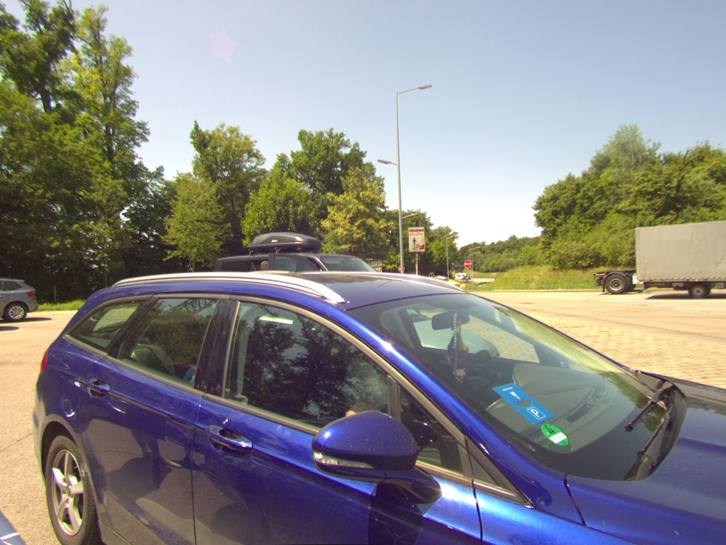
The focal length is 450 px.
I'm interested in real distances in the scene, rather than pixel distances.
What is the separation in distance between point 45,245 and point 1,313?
32.4ft

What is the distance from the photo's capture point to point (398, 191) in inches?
1077

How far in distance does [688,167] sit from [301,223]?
119 feet

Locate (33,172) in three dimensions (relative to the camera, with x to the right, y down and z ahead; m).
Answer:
(-18.30, -5.39, 23.92)

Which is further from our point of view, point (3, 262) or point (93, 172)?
point (93, 172)

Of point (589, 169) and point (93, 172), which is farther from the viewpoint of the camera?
point (589, 169)

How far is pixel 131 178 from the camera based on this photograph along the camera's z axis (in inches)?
1393

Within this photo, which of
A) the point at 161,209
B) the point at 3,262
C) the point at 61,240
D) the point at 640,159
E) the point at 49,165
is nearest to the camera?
the point at 3,262

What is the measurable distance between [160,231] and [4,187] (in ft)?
44.3

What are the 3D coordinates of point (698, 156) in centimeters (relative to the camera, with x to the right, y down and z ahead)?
(2970, -1008, 4251)

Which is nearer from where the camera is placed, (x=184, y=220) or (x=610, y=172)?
(x=184, y=220)

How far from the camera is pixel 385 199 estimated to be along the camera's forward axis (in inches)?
953

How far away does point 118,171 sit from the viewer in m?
37.6

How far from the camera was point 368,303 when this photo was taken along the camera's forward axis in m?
2.51

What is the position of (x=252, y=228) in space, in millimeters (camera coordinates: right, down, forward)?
(-8524, -3264, 34040)

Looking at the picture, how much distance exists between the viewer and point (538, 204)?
5095cm

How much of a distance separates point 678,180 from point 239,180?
39.7 m

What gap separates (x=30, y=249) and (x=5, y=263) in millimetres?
4341

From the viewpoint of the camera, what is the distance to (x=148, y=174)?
41744 millimetres

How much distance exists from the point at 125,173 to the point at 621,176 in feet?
149

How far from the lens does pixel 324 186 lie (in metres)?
70.7

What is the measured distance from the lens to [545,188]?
5320cm

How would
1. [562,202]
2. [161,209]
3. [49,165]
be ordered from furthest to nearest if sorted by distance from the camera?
1. [562,202]
2. [161,209]
3. [49,165]
